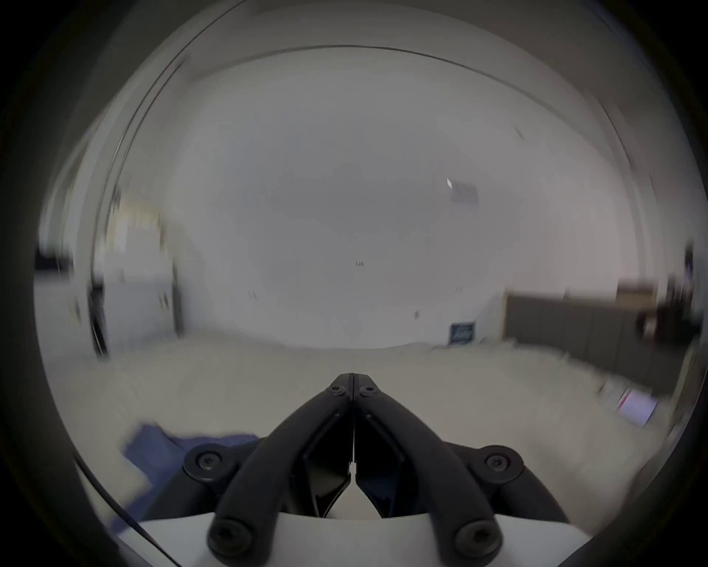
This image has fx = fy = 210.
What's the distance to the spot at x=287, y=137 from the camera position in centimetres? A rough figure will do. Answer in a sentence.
Seen from the camera, the spot at x=287, y=137 lies at a depth of 118 centimeters.
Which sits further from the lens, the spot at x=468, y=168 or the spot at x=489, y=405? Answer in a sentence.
Of the spot at x=489, y=405 and the spot at x=468, y=168, the more distant from the viewpoint is the spot at x=468, y=168.
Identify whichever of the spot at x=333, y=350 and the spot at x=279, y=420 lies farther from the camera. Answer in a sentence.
Of the spot at x=333, y=350 and the spot at x=279, y=420, the one farther from the camera is the spot at x=333, y=350.
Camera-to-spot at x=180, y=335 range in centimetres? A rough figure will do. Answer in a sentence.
The distance from the camera to the spot at x=180, y=335 is 120 centimeters.
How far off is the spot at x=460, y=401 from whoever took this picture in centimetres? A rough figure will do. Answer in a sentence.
The depth at the spot at x=460, y=401 is 47 centimeters.
